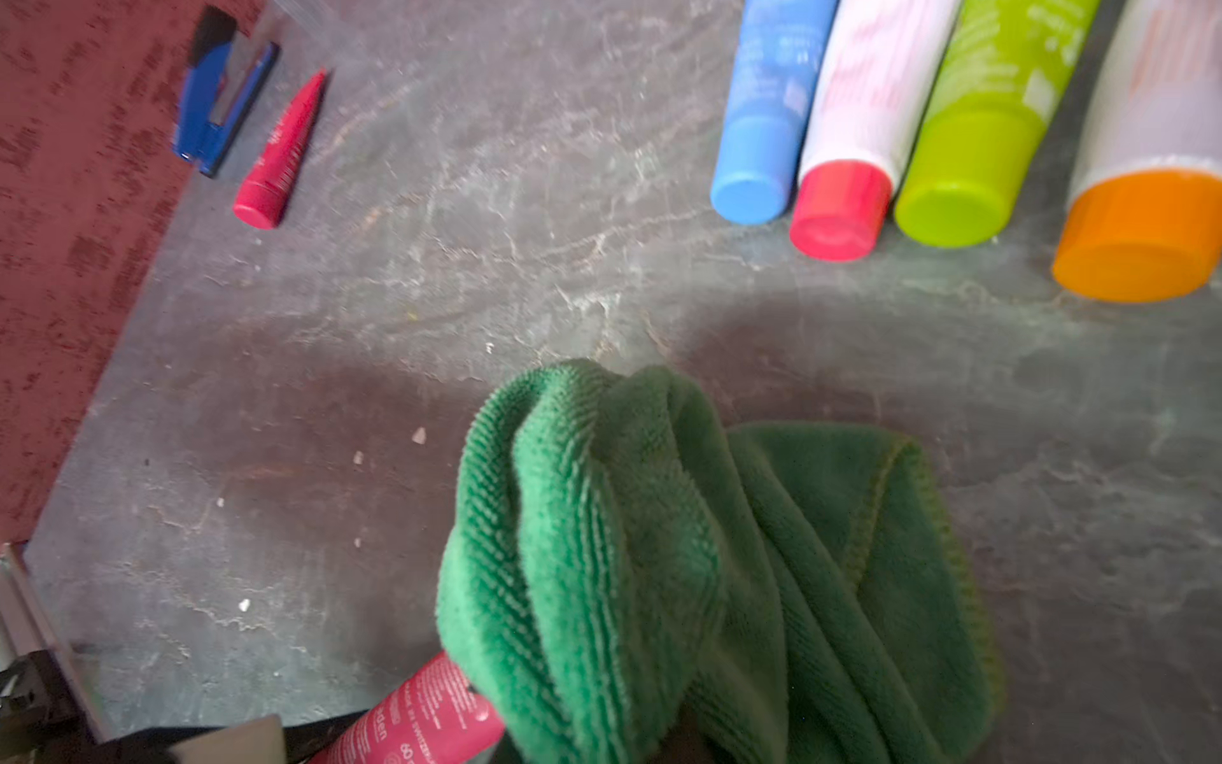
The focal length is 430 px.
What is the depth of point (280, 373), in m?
0.309
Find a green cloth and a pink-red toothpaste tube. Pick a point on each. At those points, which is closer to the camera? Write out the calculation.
Green cloth: at (587, 593), depth ≈ 5.7 cm
Pink-red toothpaste tube: at (265, 189), depth ≈ 35.0 cm
Compare the depths: 5.7 < 35.0
Answer: green cloth
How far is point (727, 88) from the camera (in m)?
0.199
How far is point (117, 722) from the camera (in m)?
0.293
